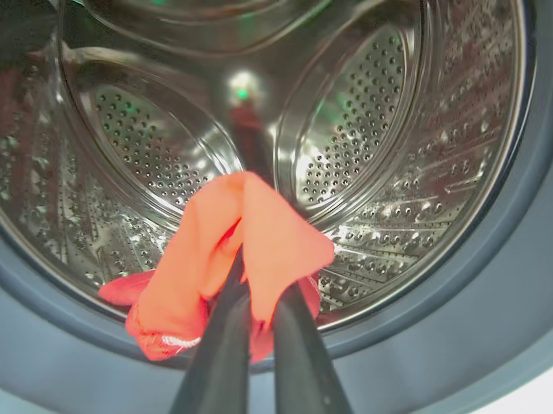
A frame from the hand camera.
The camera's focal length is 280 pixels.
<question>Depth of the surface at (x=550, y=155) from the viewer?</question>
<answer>Somewhere near 11.7 centimeters.</answer>
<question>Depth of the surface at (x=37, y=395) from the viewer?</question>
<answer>Somewhere near 14.0 centimeters.</answer>
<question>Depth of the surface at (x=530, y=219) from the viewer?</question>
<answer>Somewhere near 12.6 centimeters.</answer>
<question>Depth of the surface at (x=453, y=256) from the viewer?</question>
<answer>Somewhere near 16.8 centimeters.</answer>
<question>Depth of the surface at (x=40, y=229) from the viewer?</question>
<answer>Somewhere near 21.2 centimeters.</answer>
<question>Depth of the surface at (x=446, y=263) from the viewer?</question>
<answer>Somewhere near 17.1 centimeters.</answer>
